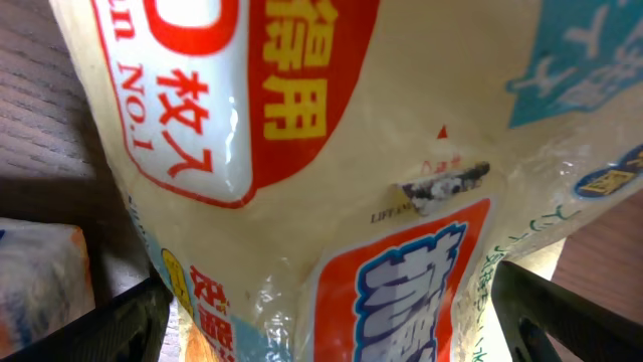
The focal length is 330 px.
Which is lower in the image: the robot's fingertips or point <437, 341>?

Point <437, 341>.

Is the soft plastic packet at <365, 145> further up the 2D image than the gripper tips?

Yes.

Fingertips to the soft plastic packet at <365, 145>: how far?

About 0.059 metres.

